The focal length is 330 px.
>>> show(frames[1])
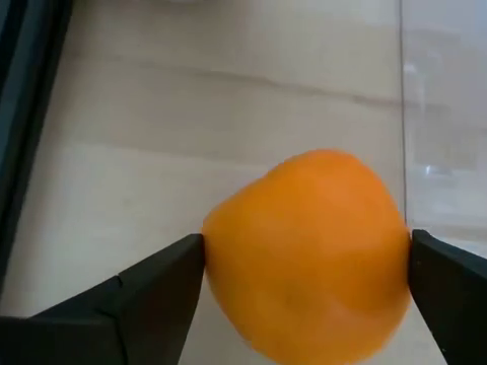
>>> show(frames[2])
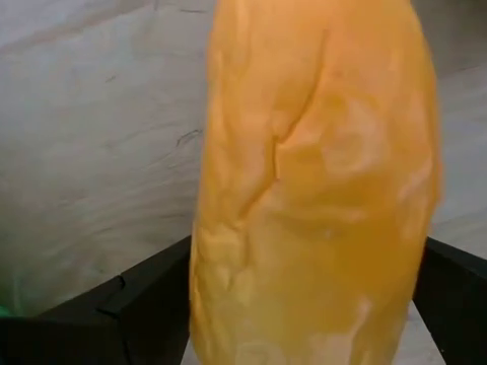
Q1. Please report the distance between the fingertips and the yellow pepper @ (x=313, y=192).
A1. 1.6 inches

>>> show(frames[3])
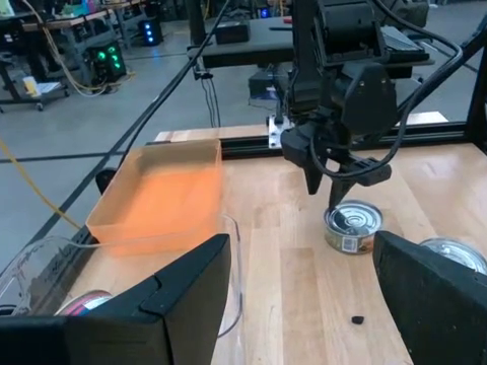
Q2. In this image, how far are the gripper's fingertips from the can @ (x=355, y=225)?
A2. 15.2 inches

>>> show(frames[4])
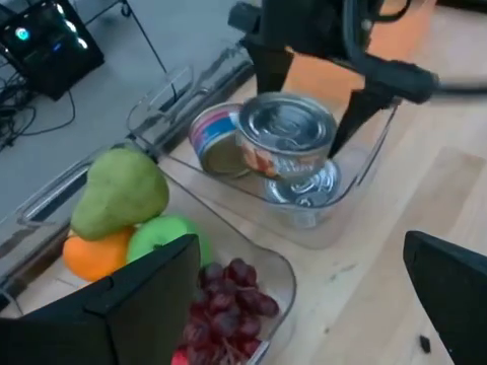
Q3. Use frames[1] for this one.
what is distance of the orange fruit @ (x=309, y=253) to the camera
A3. 3.7 inches

